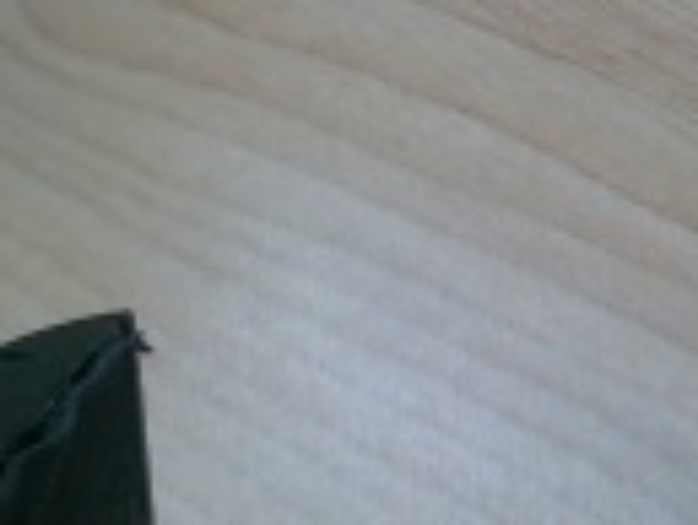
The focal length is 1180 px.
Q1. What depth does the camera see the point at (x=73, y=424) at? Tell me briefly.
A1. Maybe 8.5cm.

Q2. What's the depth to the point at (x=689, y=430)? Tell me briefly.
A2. Depth: 13.8cm.

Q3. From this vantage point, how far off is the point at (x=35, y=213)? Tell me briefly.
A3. 16.0cm from the camera.

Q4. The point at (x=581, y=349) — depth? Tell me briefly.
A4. 14.3cm from the camera.

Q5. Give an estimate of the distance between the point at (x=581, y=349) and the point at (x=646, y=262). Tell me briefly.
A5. ~1.5cm

